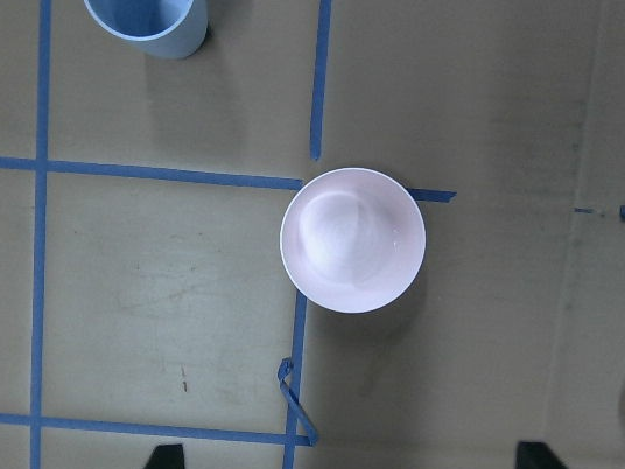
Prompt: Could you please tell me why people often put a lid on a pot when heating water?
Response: A lid traps heat and steam, so the water boils sooner.

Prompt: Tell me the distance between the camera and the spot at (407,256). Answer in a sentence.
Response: The spot at (407,256) is at a depth of 45.8 centimetres.

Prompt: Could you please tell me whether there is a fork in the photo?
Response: No, there is no fork in view.

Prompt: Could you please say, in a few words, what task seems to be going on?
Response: Possibly moving or arranging tableware

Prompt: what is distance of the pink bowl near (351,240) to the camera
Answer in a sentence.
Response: From the lens, the pink bowl near (351,240) is about 48.4 centimetres away.

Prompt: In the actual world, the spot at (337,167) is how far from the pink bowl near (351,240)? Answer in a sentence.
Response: The spot at (337,167) and the pink bowl near (351,240) sit about 6.6 centimetres from each other.

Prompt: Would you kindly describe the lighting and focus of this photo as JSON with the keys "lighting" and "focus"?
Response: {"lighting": "dim and soft, with faint shadows", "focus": "mostly sharp"}

